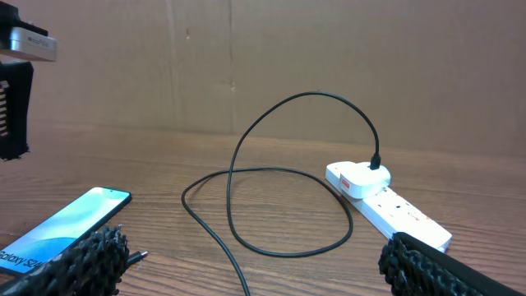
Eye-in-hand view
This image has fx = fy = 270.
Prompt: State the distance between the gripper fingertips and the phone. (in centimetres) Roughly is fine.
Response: 37 cm.

